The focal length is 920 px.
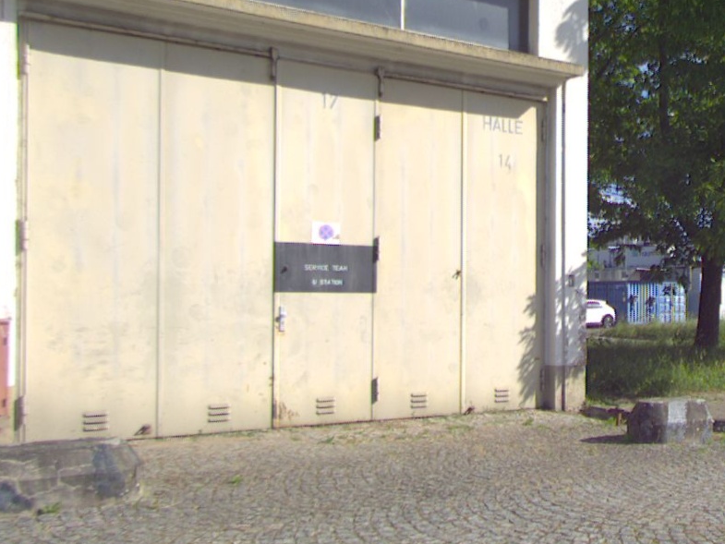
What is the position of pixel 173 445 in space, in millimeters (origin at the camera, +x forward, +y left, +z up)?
(8601, 1640, -1489)

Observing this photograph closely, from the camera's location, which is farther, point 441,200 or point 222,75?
point 441,200

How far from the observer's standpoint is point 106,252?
8.70m

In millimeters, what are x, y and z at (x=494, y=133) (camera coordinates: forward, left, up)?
(10435, -1514, 1529)

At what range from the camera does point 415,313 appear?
999cm

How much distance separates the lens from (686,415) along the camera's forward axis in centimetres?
842

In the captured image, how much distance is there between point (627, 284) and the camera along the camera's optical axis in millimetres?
51189

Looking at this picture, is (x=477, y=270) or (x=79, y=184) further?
(x=477, y=270)

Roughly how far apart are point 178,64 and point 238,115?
0.68 meters

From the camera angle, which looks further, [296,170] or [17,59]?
[296,170]

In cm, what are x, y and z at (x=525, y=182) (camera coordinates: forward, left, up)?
(1058, -190, 101)

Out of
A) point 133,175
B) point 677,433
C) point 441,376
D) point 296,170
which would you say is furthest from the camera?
point 441,376

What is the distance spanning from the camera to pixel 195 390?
8.97 metres

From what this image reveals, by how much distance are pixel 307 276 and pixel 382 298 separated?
87 cm

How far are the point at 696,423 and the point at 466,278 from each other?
3.04 metres

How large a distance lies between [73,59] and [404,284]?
3.73 meters

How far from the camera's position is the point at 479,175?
10324 millimetres

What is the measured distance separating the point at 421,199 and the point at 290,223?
1493mm

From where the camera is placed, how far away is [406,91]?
9.95 meters

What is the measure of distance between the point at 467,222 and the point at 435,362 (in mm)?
1555

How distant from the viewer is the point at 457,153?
33.5ft

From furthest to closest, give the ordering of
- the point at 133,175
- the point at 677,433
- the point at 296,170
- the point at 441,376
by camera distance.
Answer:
the point at 441,376 > the point at 296,170 > the point at 133,175 > the point at 677,433

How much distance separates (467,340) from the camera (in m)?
10.2
